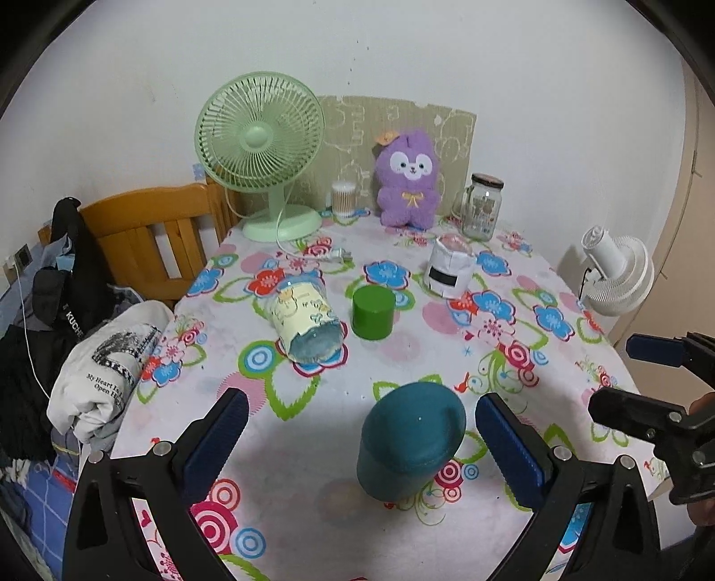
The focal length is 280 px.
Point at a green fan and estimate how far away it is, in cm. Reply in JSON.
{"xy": [262, 148], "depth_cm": 35.2}
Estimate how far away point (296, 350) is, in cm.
27.1
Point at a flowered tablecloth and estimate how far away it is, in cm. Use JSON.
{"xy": [313, 447], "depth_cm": 22.4}
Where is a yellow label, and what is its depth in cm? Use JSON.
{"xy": [304, 322], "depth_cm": 26.1}
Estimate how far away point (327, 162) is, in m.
0.57
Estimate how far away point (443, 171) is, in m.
0.59
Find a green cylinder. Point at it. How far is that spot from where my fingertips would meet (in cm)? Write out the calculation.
Where the fingertips would meet: pixel (359, 383), depth: about 13.1 cm
Green cylinder: pixel (373, 313), depth: about 30.0 cm
Forward = object depth - fingertip depth = 30.0 - 13.1 = 16.9 cm
Right of the fingertips: about 1.5 cm
Down from the fingertips: about -3.3 cm
Distance = sqrt(forward^2 + right^2 + down^2) = sqrt(16.9^2 + 1.5^2 + (-3.3)^2) = 17.3 cm
